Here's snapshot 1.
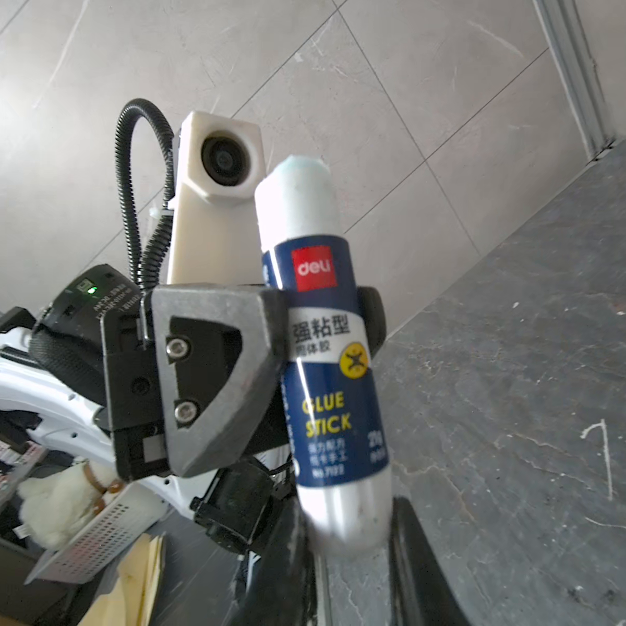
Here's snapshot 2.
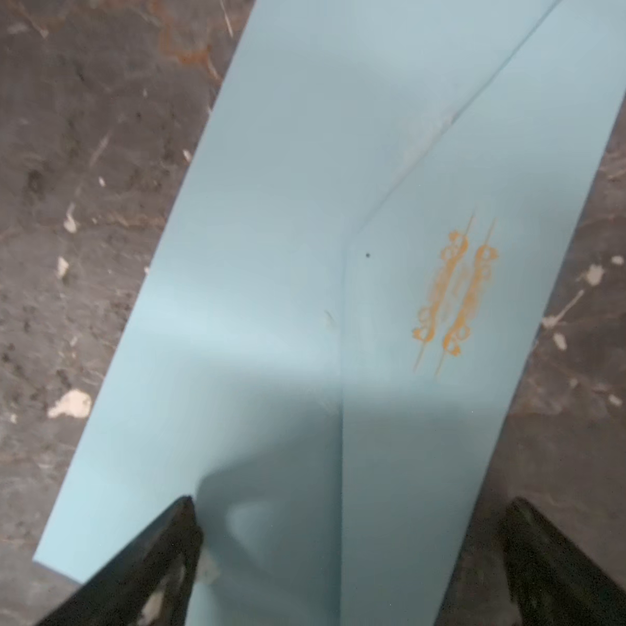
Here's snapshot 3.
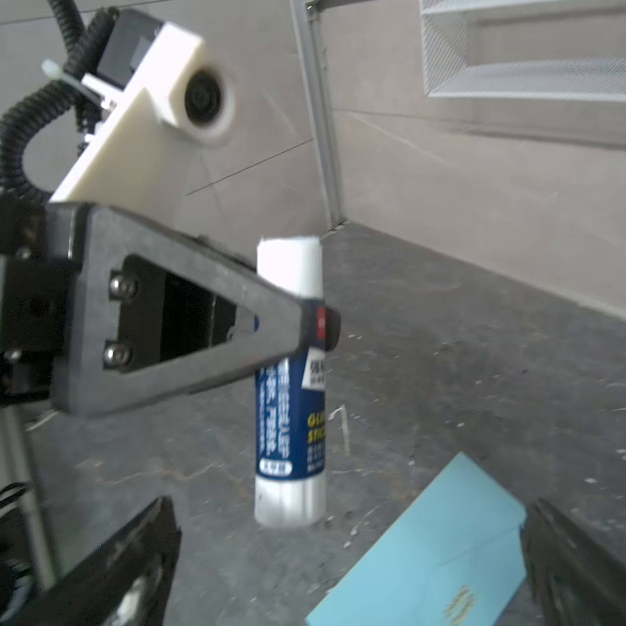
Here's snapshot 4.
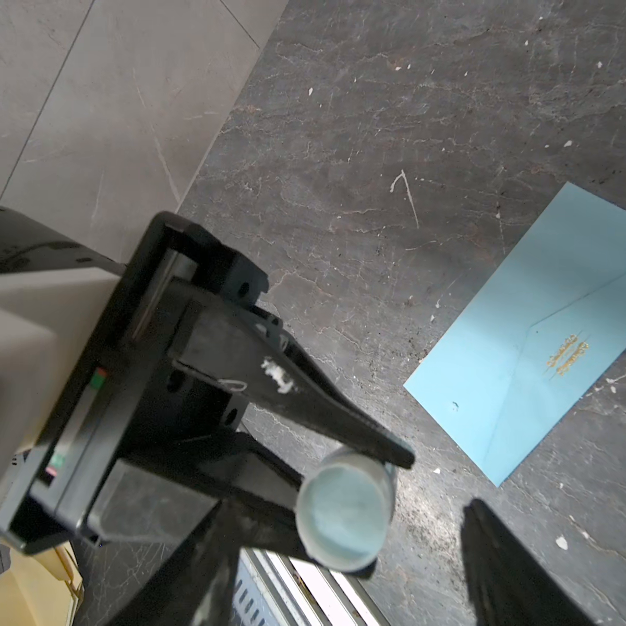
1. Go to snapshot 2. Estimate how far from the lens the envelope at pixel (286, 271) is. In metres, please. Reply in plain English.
The depth is 0.101 meters.
